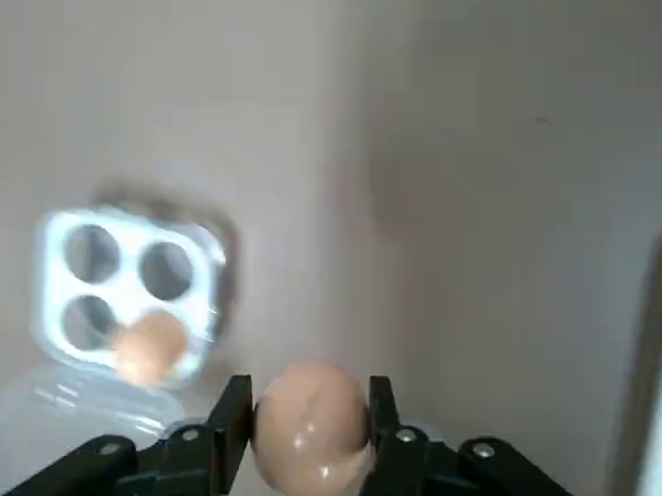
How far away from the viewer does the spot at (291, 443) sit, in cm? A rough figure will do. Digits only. 13
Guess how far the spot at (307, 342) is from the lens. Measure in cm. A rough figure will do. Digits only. 30
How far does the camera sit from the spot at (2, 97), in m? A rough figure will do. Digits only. 0.28
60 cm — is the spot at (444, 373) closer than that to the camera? Yes
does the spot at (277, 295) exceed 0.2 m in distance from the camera Yes
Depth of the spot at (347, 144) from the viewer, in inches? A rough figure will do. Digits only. 10
